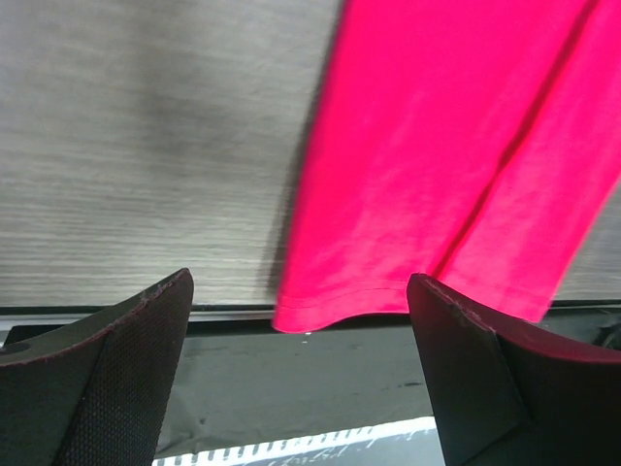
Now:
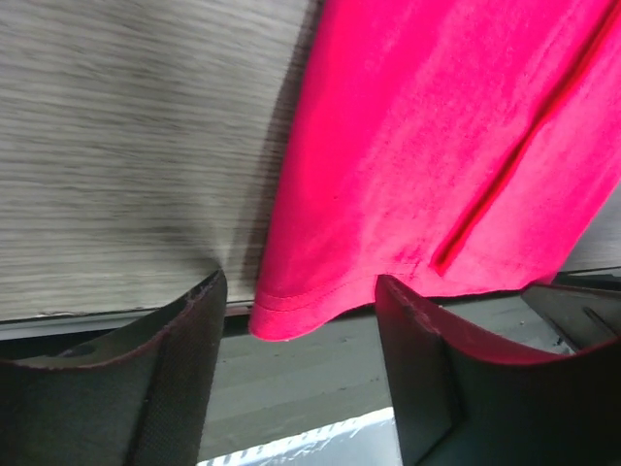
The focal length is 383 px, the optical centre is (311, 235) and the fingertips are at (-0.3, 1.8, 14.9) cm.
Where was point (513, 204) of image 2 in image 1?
[493, 234]
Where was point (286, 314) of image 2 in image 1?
[299, 311]
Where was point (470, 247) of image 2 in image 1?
[457, 269]
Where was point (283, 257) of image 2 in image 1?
[297, 268]
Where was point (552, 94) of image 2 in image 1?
[510, 147]
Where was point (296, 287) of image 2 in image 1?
[306, 290]
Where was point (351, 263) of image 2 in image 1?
[352, 277]
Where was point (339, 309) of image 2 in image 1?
[343, 314]
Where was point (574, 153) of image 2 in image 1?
[543, 193]
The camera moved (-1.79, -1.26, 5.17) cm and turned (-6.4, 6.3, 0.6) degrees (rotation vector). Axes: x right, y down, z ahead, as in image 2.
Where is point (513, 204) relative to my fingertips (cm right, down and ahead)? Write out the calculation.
In image 1: (493, 234)
Lens distortion: small
With the camera's turn undone = (493, 234) rotated by (6.4, -6.3, -0.6) degrees = (444, 190)
Parallax in x = 444 - 513 = -69 px
Pixels from centre = 444 - 311 = 133 px
Depth = (focal length · move right - pixels from centre · move ahead) / parallax = (383 · (-1.79) - 133 · 5.17) / (-69) = (-685.57 - 687.61) / (-69) = -1373.18 / (-69) = 19.9 cm
Right of the camera = (x - centre x) · depth / focal length = (513 - 311) · 19.9 / 383 = 10.5 cm
Down from the camera = (y - centre y) · depth / focal length = (204 - 235) · 19.9 / 383 = -1.6 cm
From the fingertips = (right, down, depth) - fingertips = (10.5, -1.6, 19.9) - (-0.3, 1.8, 14.9) = (10.8, -3.4, 5.0) cm
Between the fingers? no
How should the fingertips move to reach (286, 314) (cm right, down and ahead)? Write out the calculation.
In image 1: (299, 311)
Lens distortion: small
With the camera's turn undone = (299, 311) rotated by (6.4, -6.3, -0.6) degrees = (258, 268)
Parallax in y = 268 - 314 = -46 px
Pixels from centre = 268 - 235 = 33 px
Depth = (focal length · move down - pixels from centre · move ahead) / parallax = (383 · (-1.26) - 33 · 5.17) / (-46) = (-482.58 - 170.61) / (-46) = -653.19 / (-46) = 14.2 cm
Right of the camera = (x - centre x) · depth / focal length = (286 - 311) · 14.2 / 383 = -0.9 cm
Down from the camera = (y - centre y) · depth / focal length = (314 - 235) · 14.2 / 383 = 2.9 cm
From the fingertips = (right, down, depth) - fingertips = (-0.9, 2.9, 14.2) - (-0.3, 1.8, 14.9) = (-0.6, 1.1, -0.7) cm
Between the fingers? yes
